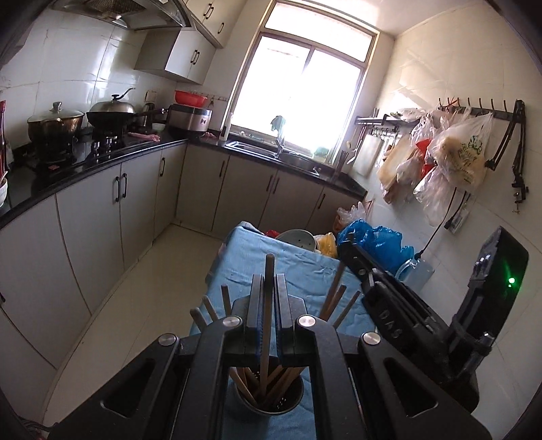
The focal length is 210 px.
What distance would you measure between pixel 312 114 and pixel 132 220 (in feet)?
5.99

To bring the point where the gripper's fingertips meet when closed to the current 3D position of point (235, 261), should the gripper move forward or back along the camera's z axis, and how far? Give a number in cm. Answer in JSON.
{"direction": "forward", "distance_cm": 38.3}

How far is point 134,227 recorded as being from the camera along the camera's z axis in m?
1.06

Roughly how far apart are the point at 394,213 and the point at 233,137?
1564 millimetres

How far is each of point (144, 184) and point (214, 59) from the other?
1511 mm

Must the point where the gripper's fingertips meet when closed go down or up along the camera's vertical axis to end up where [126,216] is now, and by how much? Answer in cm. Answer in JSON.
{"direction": "up", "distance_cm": 8.7}

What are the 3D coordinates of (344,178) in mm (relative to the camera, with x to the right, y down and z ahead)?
(727, -456, 1879)

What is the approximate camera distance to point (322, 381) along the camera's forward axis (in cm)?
4.7

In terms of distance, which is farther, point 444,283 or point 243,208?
point 243,208

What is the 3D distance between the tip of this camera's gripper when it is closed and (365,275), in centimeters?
7.7

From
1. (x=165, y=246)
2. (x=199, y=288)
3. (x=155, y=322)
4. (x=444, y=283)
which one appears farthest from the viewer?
(x=165, y=246)

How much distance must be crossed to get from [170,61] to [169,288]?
1.54 m

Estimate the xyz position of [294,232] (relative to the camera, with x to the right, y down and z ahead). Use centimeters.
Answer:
(12.8, 3.1, 103.2)

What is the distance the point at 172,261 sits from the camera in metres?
1.36

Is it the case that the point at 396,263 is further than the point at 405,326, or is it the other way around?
the point at 396,263

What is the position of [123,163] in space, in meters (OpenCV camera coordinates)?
(-0.675, -0.288, 0.756)

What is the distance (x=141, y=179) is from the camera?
97.3 centimetres

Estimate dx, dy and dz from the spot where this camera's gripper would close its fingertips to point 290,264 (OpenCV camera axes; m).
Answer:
(0.060, 0.074, 0.454)

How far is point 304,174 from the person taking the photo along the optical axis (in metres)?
1.49

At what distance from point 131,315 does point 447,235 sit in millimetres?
1593

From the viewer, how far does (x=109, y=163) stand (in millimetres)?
659

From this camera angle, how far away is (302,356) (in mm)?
66

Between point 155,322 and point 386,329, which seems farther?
point 155,322

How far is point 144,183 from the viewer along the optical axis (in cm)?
102.8

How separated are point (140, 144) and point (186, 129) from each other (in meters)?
0.49

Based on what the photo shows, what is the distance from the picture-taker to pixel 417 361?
7.0 cm

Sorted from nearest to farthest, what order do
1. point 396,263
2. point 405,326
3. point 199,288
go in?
point 405,326 < point 396,263 < point 199,288
